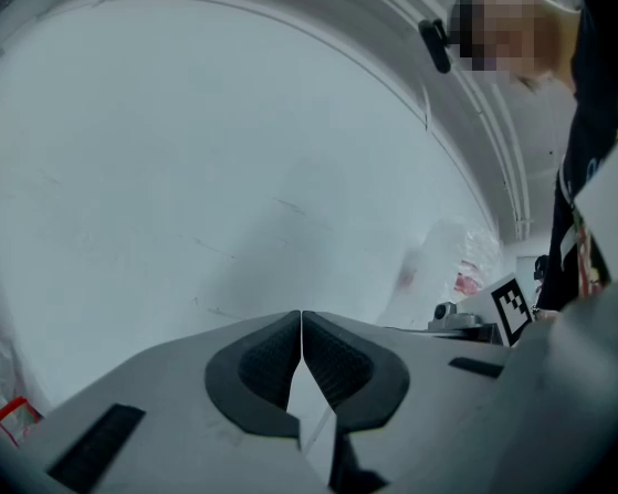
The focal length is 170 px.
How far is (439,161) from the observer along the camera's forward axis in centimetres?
77.1

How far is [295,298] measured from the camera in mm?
397

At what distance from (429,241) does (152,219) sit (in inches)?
35.43

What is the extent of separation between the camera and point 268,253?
1.221ft

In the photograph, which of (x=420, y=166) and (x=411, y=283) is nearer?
(x=411, y=283)

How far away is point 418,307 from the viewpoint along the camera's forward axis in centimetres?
56.0

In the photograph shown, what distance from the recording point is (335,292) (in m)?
0.442

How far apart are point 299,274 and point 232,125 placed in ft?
1.354

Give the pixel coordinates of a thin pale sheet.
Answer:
(304, 400)

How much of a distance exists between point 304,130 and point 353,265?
416 millimetres

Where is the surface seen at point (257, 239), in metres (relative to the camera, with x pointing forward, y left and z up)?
(0.362, 0.116, 0.017)

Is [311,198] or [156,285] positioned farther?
[311,198]

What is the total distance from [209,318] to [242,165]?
1.173 ft

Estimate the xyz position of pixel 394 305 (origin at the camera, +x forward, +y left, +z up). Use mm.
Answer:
(521, -284, -198)

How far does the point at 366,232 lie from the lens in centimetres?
49.1

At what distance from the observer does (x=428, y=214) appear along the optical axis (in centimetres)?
65.1

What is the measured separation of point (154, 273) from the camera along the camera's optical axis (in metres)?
0.264

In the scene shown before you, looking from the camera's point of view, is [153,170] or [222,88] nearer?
[153,170]
